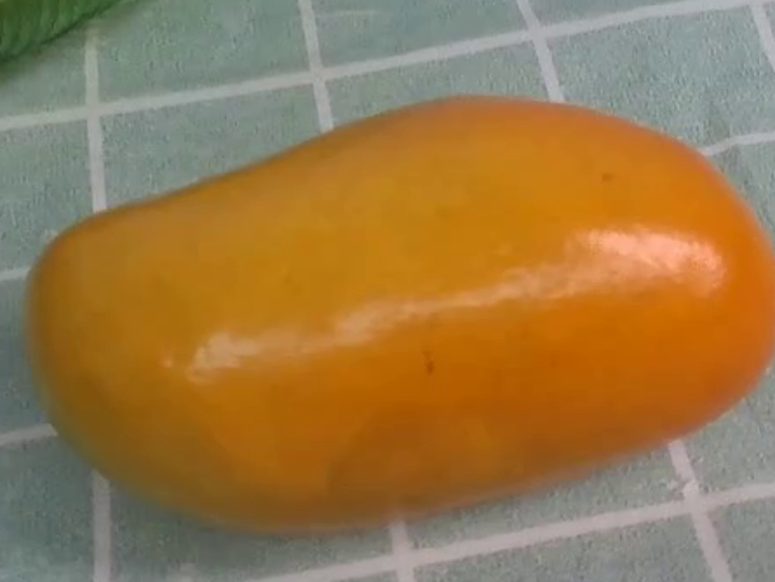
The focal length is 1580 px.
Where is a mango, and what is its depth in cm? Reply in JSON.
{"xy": [359, 337], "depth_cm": 22.6}
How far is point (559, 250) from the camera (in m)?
0.230
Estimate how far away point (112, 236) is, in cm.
24.5
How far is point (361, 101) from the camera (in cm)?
33.2
